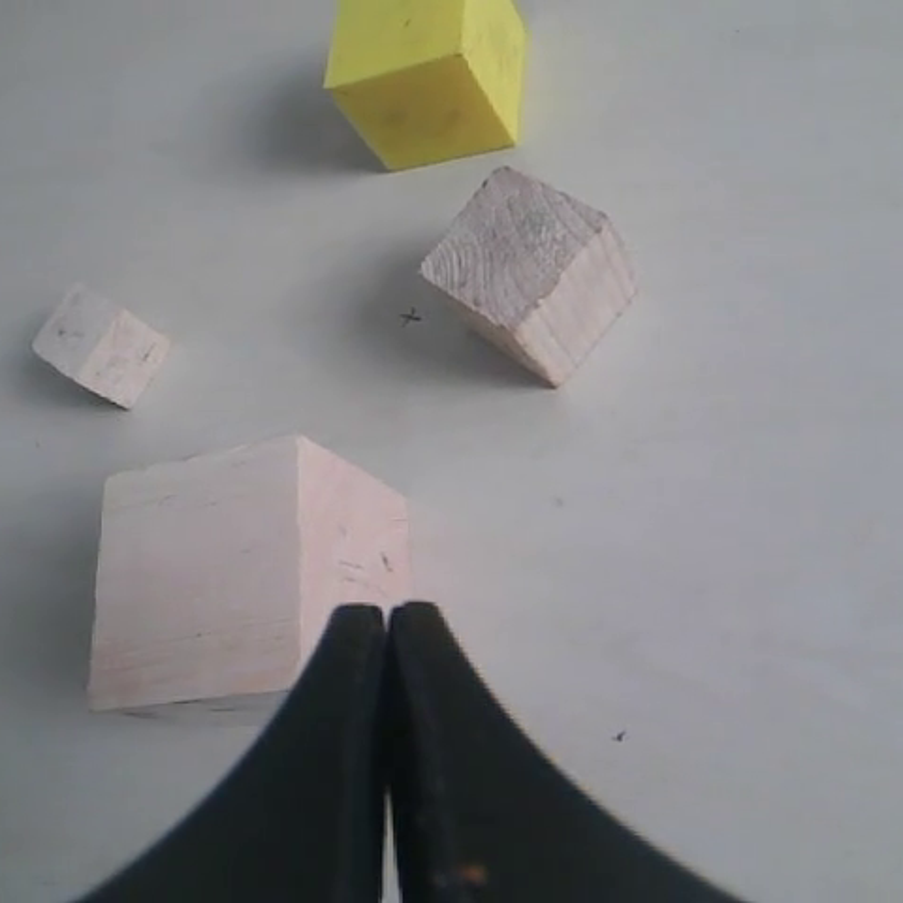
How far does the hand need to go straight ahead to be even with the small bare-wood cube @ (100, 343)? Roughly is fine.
30 cm
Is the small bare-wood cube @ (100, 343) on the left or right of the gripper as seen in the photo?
Left
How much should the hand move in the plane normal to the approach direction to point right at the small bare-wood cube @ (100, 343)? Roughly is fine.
12 cm to the left, 4 cm down
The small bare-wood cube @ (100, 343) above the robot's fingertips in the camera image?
Yes
